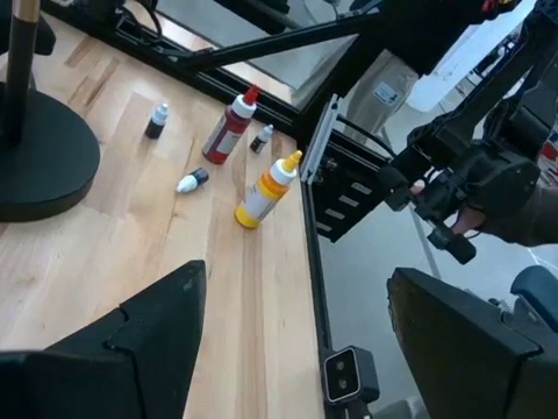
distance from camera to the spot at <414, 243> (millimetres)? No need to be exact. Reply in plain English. The image puts the spot at <414, 243> at a depth of 2556 mm.
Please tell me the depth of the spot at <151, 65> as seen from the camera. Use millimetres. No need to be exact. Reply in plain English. Relative to the camera, the spot at <151, 65> sits at a depth of 568 mm.
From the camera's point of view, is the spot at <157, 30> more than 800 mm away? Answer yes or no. no
